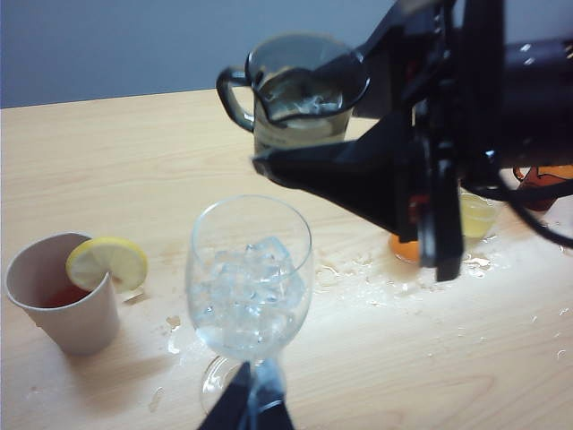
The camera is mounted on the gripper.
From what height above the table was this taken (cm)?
36.4cm
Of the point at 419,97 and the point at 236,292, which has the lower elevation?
the point at 236,292
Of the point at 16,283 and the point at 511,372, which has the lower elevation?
the point at 511,372
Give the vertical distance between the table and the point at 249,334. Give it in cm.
14.3cm
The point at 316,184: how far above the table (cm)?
22.9cm
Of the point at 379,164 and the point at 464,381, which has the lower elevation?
the point at 464,381
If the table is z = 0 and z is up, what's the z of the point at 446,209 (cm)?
25.4cm
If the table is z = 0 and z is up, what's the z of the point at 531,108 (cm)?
28.1cm
